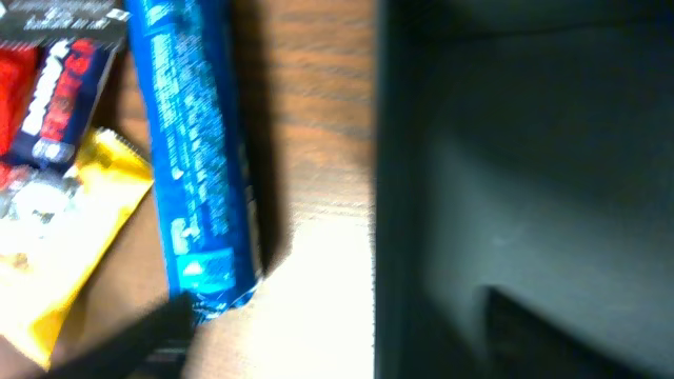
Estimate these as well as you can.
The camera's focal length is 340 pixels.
If a horizontal line swept up the image from its bottom edge, which would it touch first, the yellow packet seen at (66, 212) or the blue packet seen at (179, 37)?
[A] the blue packet
[B] the yellow packet
B
Which side of the photo is the blue packet seen at (179, 37) not on, left or right?
[A] right
[B] left
A
Which way would a fan aimed from the blue packet seen at (179, 37) at the yellow packet seen at (66, 212) push the air, right or left as seen by the camera?
[A] right
[B] left
B
In the camera image, does the yellow packet seen at (66, 212) fail to be on the gripper's left?
[A] no
[B] yes
A
